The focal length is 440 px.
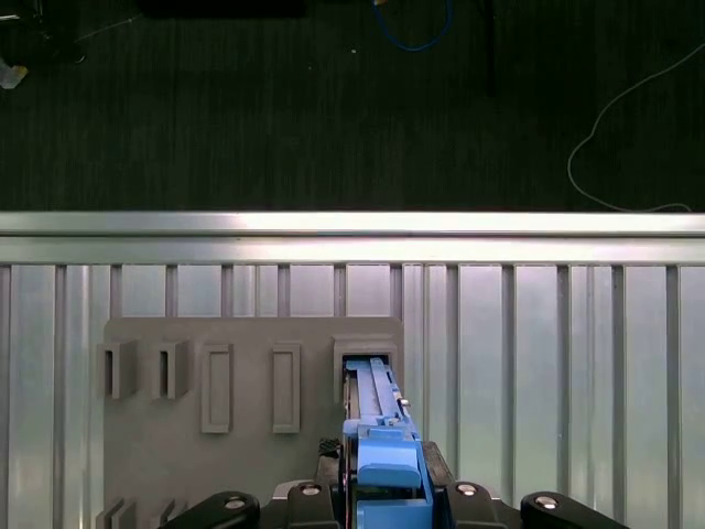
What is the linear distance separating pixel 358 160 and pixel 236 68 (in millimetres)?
392

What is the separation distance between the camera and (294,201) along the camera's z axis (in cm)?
110.3

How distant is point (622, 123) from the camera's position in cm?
114.1

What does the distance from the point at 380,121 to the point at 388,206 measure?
0.722 feet

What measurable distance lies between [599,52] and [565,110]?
188mm

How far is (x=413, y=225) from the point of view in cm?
30.9

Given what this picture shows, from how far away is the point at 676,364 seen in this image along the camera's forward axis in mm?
310

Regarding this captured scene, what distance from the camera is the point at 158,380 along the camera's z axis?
277mm

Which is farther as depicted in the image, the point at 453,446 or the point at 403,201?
the point at 403,201

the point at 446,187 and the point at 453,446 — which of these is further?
the point at 446,187

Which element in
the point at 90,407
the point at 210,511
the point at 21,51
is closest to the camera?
the point at 210,511

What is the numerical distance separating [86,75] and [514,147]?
44.06 inches

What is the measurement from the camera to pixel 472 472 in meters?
0.31

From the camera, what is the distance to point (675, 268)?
31.2cm

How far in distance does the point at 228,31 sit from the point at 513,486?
3.905 ft

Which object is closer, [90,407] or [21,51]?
[90,407]

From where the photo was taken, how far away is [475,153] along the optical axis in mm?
1121

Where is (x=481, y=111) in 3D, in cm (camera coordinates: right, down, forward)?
(33.5, -41.0, 112.6)

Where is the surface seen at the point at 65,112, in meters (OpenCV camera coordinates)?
(-0.738, -0.403, 1.106)

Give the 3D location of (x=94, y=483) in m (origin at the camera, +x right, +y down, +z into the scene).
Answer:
(-0.182, 0.150, 0.303)

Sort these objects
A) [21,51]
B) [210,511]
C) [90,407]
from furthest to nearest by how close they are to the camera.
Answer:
1. [21,51]
2. [90,407]
3. [210,511]

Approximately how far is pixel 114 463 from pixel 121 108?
3.487 feet

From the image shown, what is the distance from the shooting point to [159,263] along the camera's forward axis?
0.31m
